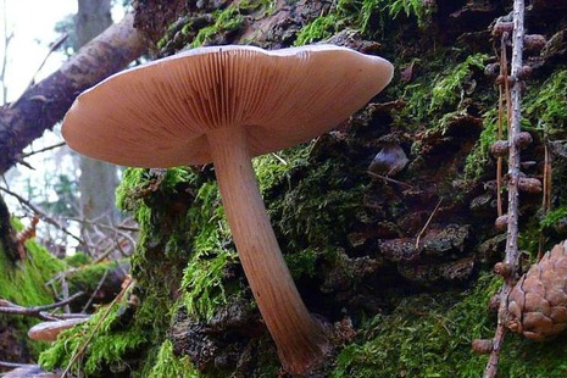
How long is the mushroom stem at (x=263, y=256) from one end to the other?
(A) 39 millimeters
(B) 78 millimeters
(B)
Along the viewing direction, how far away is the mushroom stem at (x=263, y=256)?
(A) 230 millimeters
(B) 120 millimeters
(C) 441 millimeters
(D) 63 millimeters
(A)
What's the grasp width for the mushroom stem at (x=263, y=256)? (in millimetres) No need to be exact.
12 millimeters.
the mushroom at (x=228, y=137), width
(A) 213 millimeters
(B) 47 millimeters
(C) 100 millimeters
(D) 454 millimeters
(C)
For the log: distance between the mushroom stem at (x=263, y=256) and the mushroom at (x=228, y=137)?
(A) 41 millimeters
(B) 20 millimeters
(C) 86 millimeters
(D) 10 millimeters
(A)
